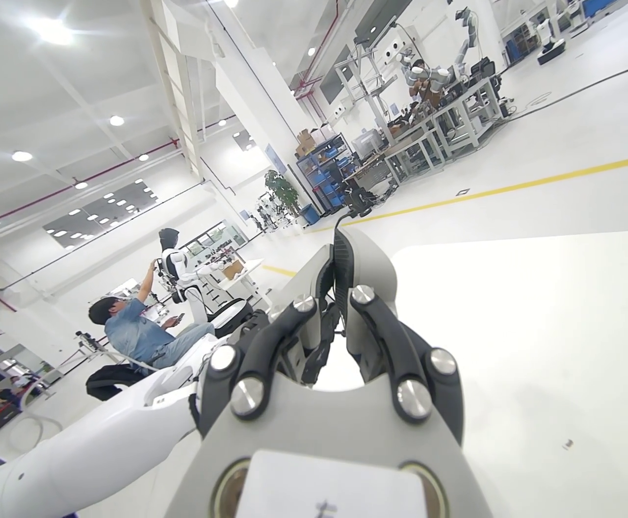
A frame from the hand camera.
Out of point (582, 46) and point (206, 90), which one is the farther away?
A. point (582, 46) B. point (206, 90)
=> B
What's nearer the camera in this picture, point (414, 104) or point (479, 437)?
A. point (479, 437) B. point (414, 104)
=> A
As seen in the photo, which lies farther from the camera: point (350, 295) or point (481, 175)?
A. point (481, 175) B. point (350, 295)
=> A
